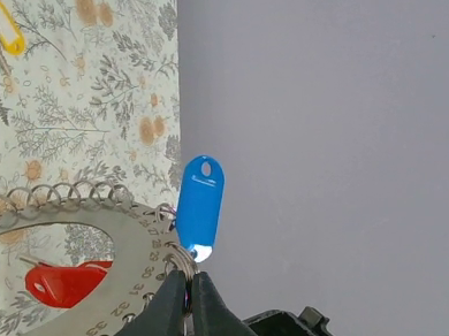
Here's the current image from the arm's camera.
- In the camera image, which way does the gripper travel when it goes straight from the small yellow key at pixel (12, 38) over to the blue-tagged key at pixel (203, 181): left or right?
- Right
- Between saying the small yellow key at pixel (12, 38) is on the photo's right and saying it is on the photo's left, which is the mistake, the first or the second?
- The first
- Cropping slivers off the image's upper edge, which object is lost sooner, the blue-tagged key at pixel (203, 181) or the small yellow key at pixel (12, 38)?
- The small yellow key
